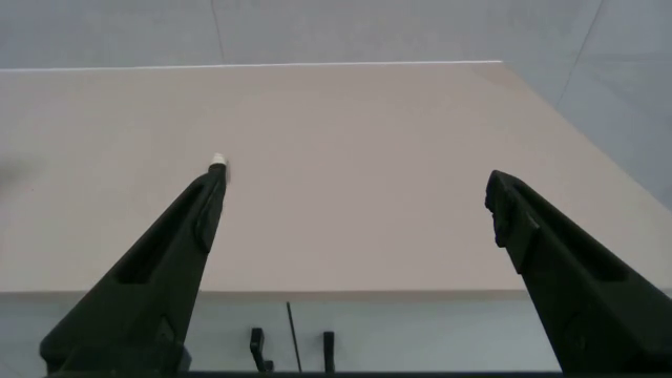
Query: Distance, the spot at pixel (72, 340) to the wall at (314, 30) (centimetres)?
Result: 76.3 cm
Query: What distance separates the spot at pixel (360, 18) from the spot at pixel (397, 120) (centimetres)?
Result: 31.4 cm
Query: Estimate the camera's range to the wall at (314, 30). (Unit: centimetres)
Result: 73.4 cm
